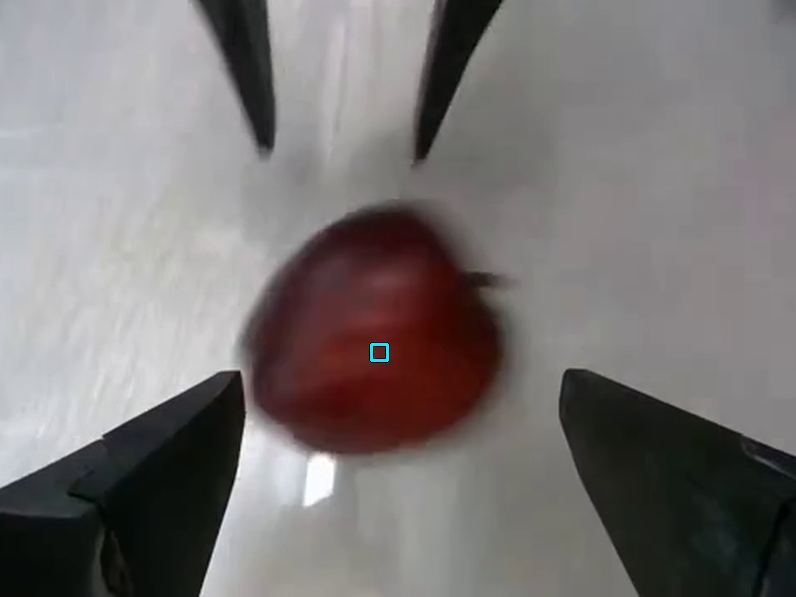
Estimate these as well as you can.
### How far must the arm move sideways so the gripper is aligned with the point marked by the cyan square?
Left by 0.3 cm.

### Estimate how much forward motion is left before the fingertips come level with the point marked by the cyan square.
2.9 cm.

